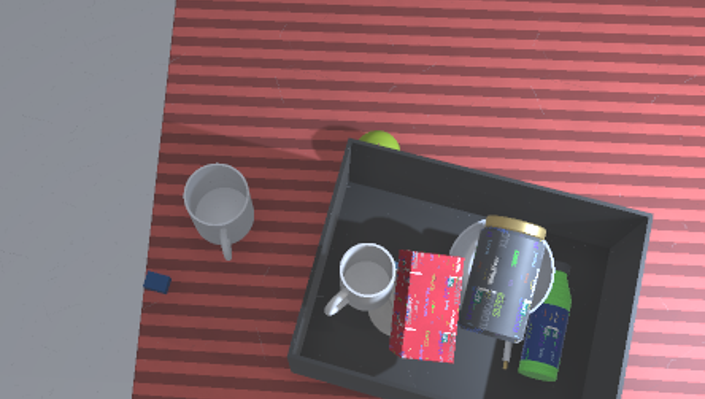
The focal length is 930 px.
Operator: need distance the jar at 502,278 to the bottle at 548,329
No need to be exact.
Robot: about 0.2 m
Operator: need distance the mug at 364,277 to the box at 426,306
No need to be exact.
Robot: about 0.1 m
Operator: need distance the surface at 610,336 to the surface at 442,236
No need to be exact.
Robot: about 0.3 m
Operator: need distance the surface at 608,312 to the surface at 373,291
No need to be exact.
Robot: about 0.3 m
